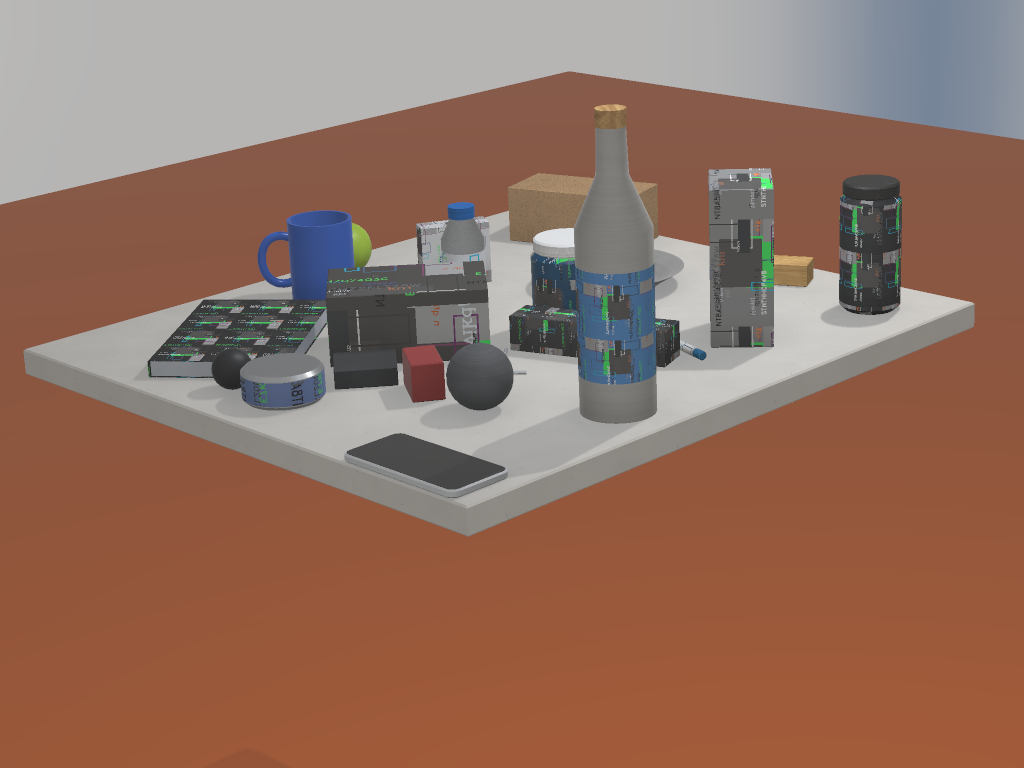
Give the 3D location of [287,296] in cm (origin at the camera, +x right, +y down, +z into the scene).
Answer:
(-26.3, -10.2, 257.8)

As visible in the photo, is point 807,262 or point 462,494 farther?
point 807,262

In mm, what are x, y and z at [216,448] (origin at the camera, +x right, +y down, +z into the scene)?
(-645, 141, 4807)

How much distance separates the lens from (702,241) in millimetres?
6238

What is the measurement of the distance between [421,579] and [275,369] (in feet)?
6.32

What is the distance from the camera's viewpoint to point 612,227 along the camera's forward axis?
2064mm

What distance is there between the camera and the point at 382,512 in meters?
4.42

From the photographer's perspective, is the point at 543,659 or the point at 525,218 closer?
the point at 525,218

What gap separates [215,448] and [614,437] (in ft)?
9.25

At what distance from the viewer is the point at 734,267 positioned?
230.1cm

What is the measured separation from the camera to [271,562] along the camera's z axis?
13.793 feet

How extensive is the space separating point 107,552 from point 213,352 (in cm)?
204.4

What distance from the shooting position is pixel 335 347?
2.32 metres

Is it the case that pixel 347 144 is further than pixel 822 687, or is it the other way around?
pixel 347 144

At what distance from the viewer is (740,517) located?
4.32m

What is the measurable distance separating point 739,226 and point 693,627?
168.0cm

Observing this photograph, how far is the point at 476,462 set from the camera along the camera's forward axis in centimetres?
201.8
